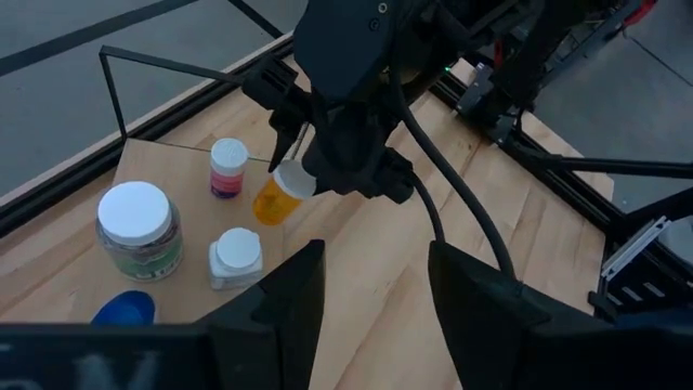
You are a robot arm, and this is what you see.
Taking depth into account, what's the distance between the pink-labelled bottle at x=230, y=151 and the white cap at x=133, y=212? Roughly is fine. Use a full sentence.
As the crow flies, the pink-labelled bottle at x=230, y=151 to the white cap at x=133, y=212 is 13 centimeters.

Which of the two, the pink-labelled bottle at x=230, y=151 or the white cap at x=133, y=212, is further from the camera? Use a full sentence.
Between the pink-labelled bottle at x=230, y=151 and the white cap at x=133, y=212, the greater distance from the camera belongs to the pink-labelled bottle.

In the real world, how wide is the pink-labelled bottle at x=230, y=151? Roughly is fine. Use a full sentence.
The span of the pink-labelled bottle at x=230, y=151 from edge to edge is 3 centimeters.

